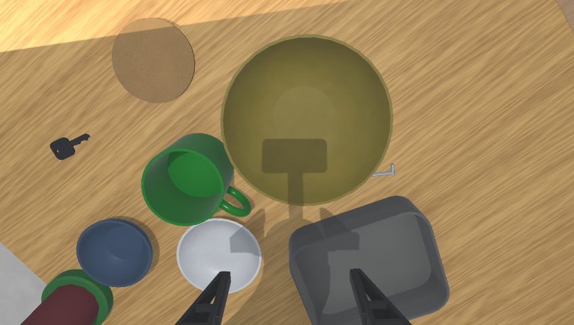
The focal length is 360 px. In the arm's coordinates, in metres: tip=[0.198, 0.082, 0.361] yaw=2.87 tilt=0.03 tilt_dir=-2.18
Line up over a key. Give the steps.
Key: at (66, 146)
Going straight down, the gripper lands at: (285, 150)
Gap right in the picture ~ -0.274 m
Gap up in the picture ~ 0.011 m
Picture right, in the arm's axes = (cos(yaw), sin(yaw)) = (cos(2.87), sin(2.87)) = (-0.963, 0.268)
Picture up, in the arm's axes = (-sin(yaw), cos(yaw)) = (-0.268, -0.963)
Move = gap right * picture right + gap up * picture up = -0.274 * (-0.963, 0.268) + 0.011 * (-0.268, -0.963) = (0.261, -0.084) m
Target = tip + move = (0.198, 0.082) + (0.261, -0.084) = (0.459, -0.002) m
Length of the move = sqrt(0.261**2 + (-0.084)**2) = 0.274 m
Lined up to begin with (within 0.02 m)? 0.274 >= 0.02, so no
